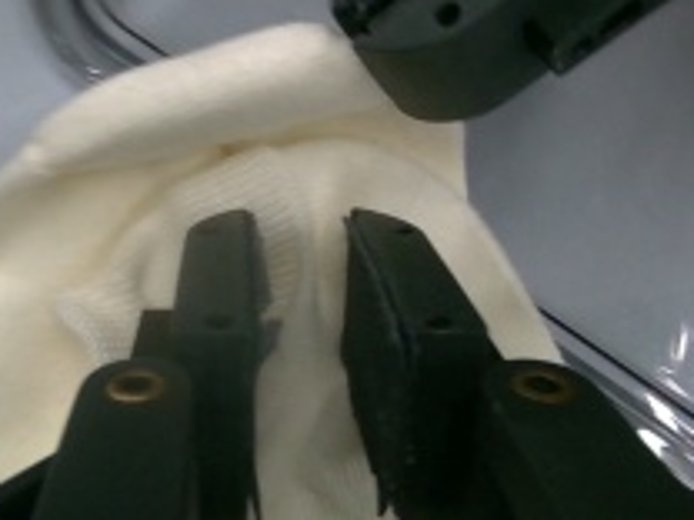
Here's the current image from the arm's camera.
Question: I want to know how far pixel (171, 171) is from the camera. A rough figure will do. Don't use digits.
Answer: Ten centimetres

Question: Say how far pixel (305, 508) is from pixel (685, 408). A rough figure will do. Don't use digits.
Answer: Eight centimetres

Question: Pixel (68, 351) vs pixel (598, 205): is the first one farther from the camera? Write 1 for yes and 0 for no.
Answer: 0

Question: Work out how far pixel (685, 408) is from the camera's viewpoint. A rough figure will do. Don't use digits.
Answer: Fourteen centimetres

Question: Compare the depth of pixel (305, 508) and pixel (111, 21); which is closer to the camera?
Answer: Pixel (305, 508)

Question: What distance is pixel (595, 38) from the camera at? A rough figure will do. Don't use digits.
Answer: Nine centimetres

